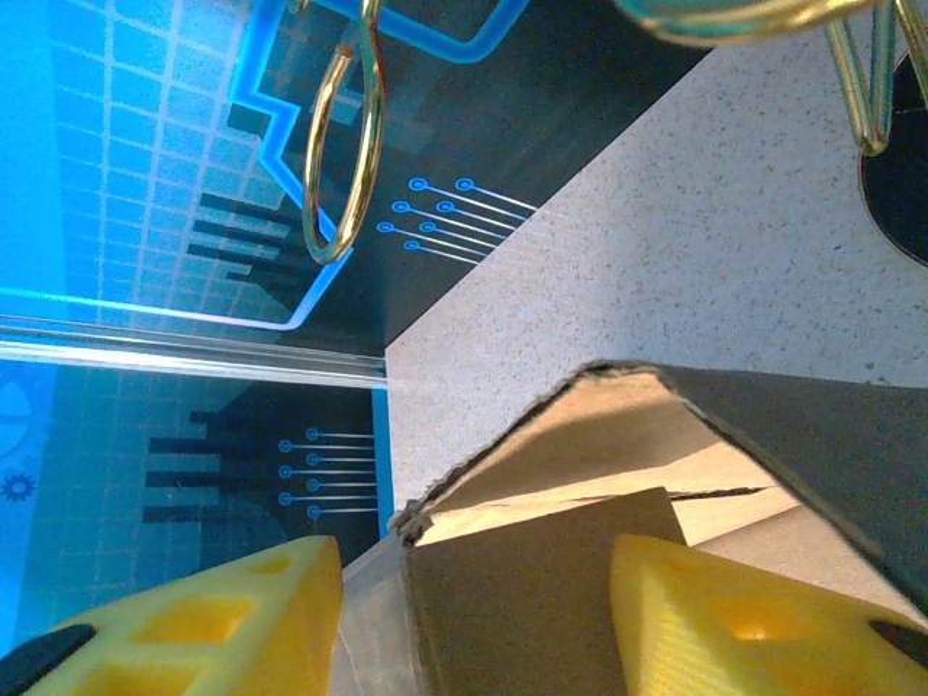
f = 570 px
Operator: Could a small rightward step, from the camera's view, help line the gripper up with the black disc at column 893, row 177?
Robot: yes
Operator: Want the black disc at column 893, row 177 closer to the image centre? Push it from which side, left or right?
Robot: right
